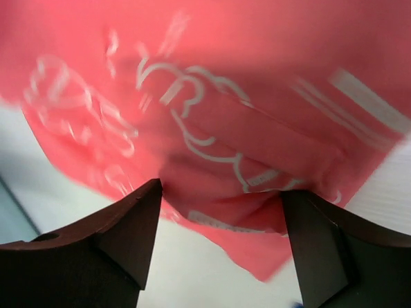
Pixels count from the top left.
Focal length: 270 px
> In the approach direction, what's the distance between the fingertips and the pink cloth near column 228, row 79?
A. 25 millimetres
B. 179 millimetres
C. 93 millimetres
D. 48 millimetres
A.
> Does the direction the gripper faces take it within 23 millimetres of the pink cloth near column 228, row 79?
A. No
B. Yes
A.
